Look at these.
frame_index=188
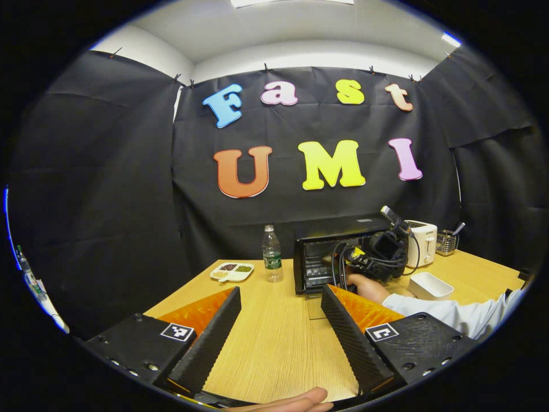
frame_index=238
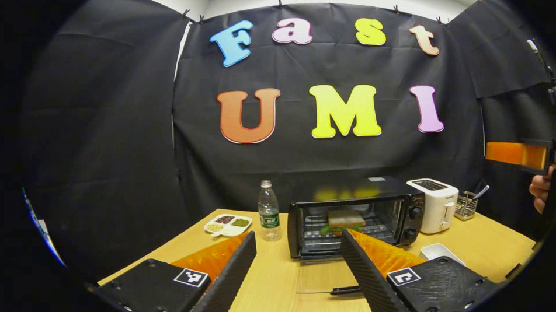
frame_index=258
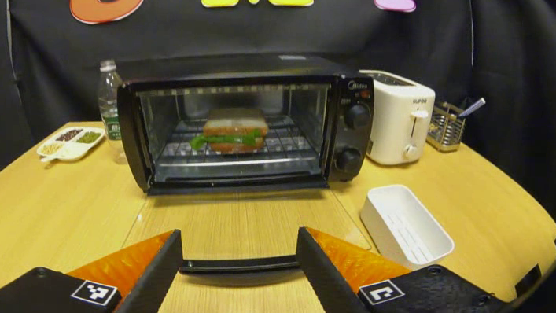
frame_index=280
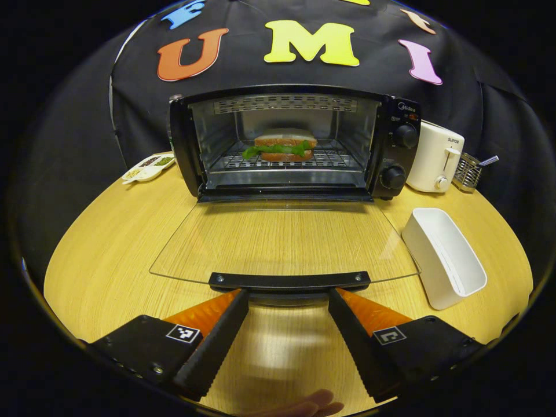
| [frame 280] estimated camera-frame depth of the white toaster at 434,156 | 22.8 centimeters |
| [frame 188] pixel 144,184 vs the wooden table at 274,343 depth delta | 43.6 centimeters |
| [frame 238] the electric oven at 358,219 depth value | 45.9 centimeters |
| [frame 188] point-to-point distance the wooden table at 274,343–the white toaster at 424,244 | 54.0 centimeters |
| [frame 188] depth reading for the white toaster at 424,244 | 43.1 centimeters |
